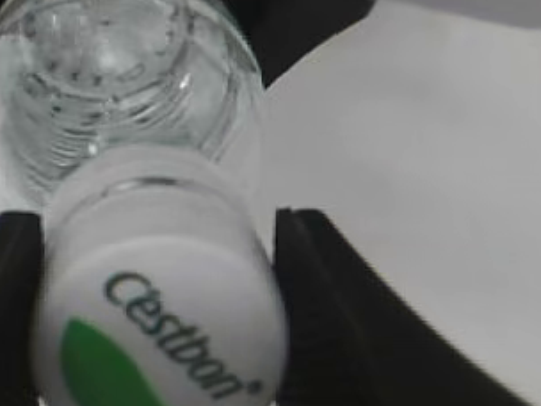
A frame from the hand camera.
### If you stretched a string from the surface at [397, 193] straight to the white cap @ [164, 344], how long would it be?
I get 20.9 centimeters.

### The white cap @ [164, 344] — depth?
The camera is 10.5 centimeters from the white cap @ [164, 344].

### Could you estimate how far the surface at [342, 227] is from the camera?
Close to 30.7 centimeters.

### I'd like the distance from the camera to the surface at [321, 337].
Approximately 9.6 centimeters.

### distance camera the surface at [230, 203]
It's 11.3 centimeters away.

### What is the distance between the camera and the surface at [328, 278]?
The surface at [328, 278] sits about 10.0 centimeters away.

